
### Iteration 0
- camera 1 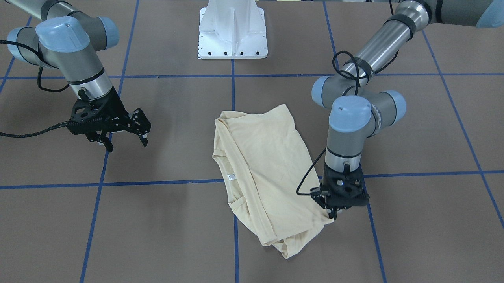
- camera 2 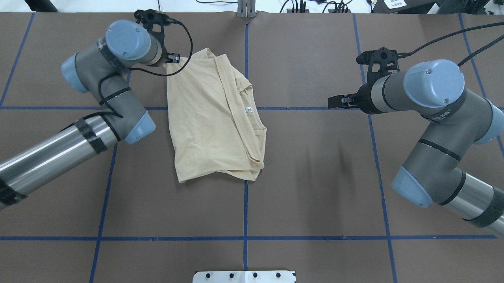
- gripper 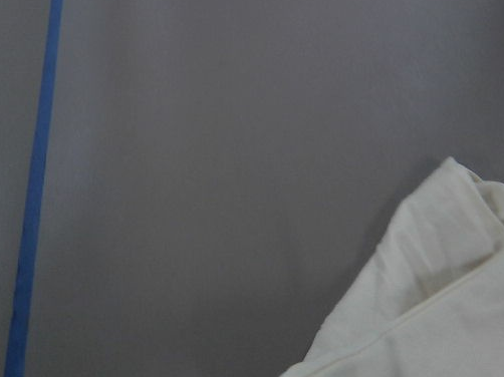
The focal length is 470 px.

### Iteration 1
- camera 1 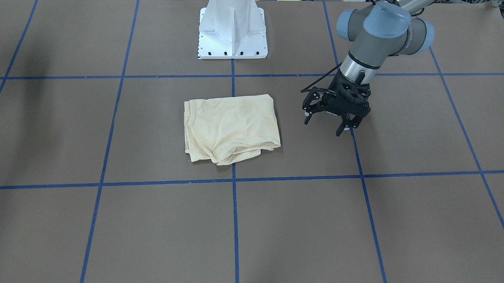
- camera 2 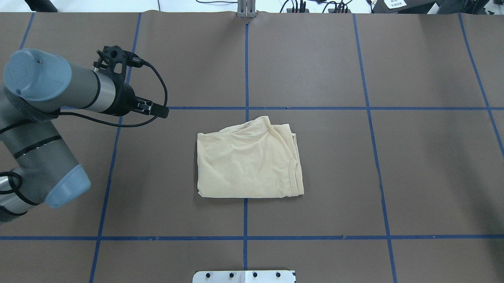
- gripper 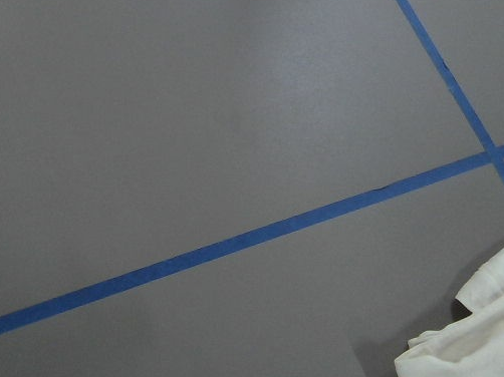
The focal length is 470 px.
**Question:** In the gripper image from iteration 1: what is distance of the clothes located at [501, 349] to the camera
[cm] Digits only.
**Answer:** 29.2

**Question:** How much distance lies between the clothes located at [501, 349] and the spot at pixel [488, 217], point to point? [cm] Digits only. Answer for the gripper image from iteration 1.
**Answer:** 9.0

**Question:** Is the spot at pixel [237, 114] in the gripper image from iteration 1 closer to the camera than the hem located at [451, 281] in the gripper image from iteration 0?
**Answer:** no

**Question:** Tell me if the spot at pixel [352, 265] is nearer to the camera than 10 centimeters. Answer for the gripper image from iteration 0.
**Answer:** no

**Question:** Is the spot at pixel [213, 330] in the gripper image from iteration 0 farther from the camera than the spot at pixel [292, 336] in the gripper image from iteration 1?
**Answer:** no

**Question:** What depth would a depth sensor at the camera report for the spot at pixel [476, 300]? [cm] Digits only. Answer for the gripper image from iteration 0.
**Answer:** 22.4

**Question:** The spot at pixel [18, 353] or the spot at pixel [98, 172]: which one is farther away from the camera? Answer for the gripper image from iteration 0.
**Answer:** spot at pixel [98, 172]

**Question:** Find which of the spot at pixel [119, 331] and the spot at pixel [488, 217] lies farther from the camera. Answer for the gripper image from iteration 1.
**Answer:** spot at pixel [488, 217]

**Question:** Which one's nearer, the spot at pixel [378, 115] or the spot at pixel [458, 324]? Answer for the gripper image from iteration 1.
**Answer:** spot at pixel [458, 324]

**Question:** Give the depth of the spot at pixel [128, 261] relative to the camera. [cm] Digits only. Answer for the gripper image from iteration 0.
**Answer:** 25.3

